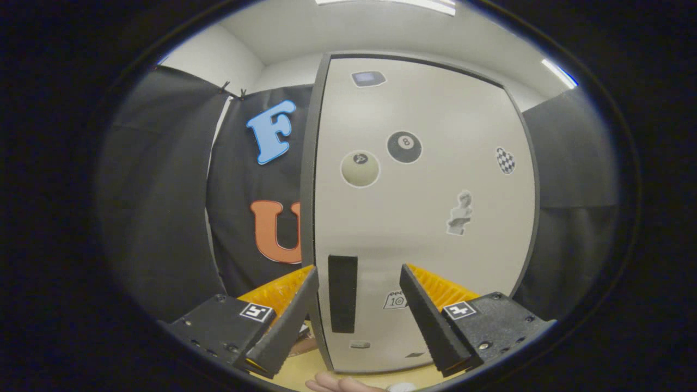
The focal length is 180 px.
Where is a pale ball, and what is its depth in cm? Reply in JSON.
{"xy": [360, 168], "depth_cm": 19.1}
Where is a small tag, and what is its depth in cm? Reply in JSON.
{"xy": [396, 301], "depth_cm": 19.2}
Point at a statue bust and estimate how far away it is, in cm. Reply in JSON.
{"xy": [460, 213], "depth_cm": 19.4}
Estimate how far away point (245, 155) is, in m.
0.65
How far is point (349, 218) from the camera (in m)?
0.19
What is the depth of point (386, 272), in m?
0.19
